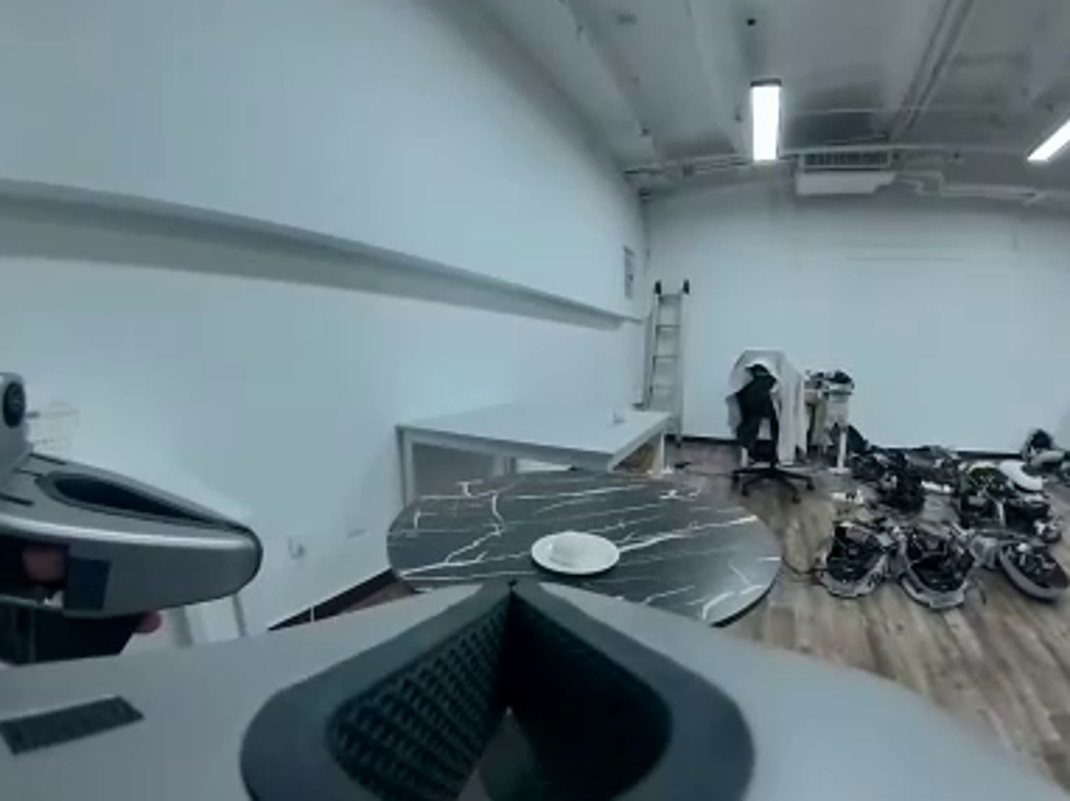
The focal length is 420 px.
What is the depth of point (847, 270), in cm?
387.5
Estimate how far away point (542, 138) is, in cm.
274.9
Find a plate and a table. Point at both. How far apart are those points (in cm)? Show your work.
Plate: at (578, 553), depth ~ 71.7 cm
Table: at (673, 547), depth ~ 73.5 cm
Difference across the image ~ 18.5 cm
Depth difference = 73.5 - 71.7 = 1.8 cm
Straight-line distance = sqrt(difference across the image**2 + depth difference**2) = sqrt(18.5**2 + 1.8**2) = 18.6 cm
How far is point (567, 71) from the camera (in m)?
2.769
